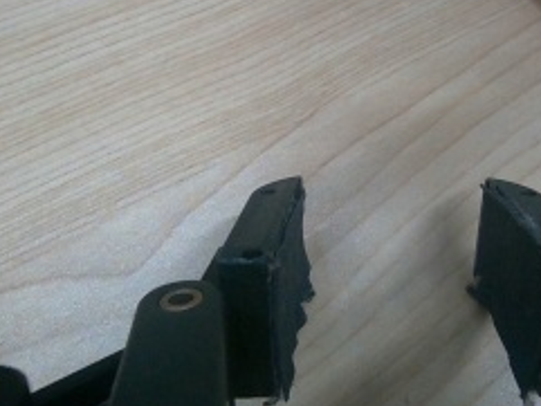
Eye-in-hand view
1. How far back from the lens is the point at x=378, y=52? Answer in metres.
0.134 metres
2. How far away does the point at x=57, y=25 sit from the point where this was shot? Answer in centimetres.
15.3 centimetres
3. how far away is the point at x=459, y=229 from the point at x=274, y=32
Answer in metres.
0.078 metres
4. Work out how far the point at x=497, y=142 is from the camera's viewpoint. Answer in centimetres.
11.6 centimetres
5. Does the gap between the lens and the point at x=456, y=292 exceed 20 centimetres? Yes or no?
no
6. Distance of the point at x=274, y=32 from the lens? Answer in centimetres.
14.2 centimetres
